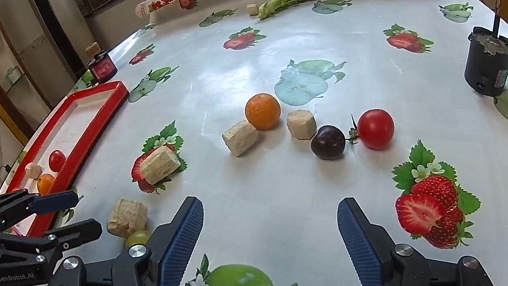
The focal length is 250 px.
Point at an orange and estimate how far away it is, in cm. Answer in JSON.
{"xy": [263, 108], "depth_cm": 23.2}
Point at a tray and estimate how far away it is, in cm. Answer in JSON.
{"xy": [84, 114], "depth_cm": 38.6}
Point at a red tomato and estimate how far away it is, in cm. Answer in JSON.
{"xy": [376, 126], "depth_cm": 18.7}
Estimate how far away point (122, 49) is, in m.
0.57
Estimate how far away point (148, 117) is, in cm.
31.2
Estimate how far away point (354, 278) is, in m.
0.14
